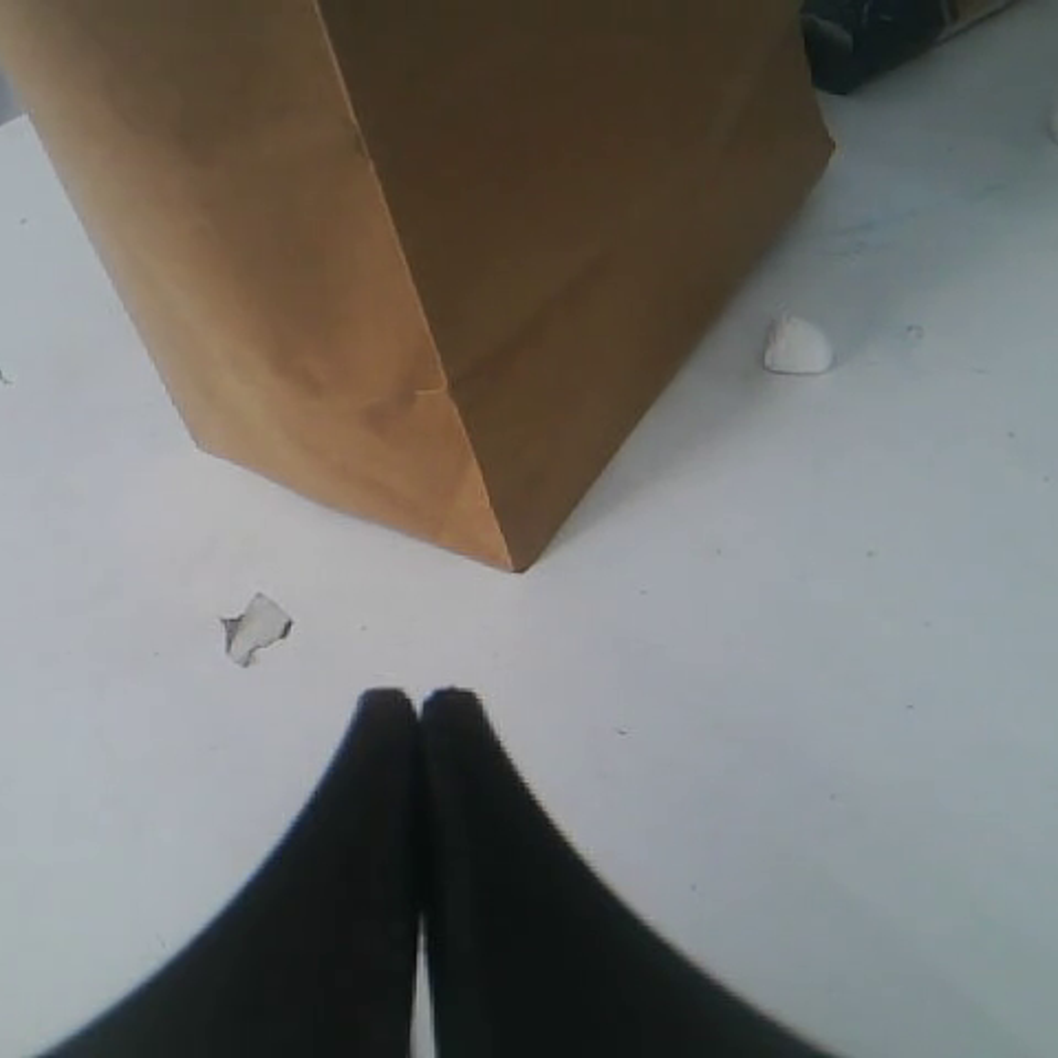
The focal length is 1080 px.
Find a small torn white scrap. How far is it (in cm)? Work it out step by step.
Location: (265, 622)
Edge pixels: (226, 649), (280, 608)
Size in pixels = sqrt((280 - 226)^2 + (649 - 608)^2) = 68 px
Real size: about 2.0 cm
Depth = focal length * real size / size in pixels = 1080 * 2.0 / 68 = 31.8 cm
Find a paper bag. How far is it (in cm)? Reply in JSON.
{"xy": [417, 241], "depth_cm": 23.7}
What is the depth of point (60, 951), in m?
0.259
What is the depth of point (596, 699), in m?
0.272
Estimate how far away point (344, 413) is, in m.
0.295
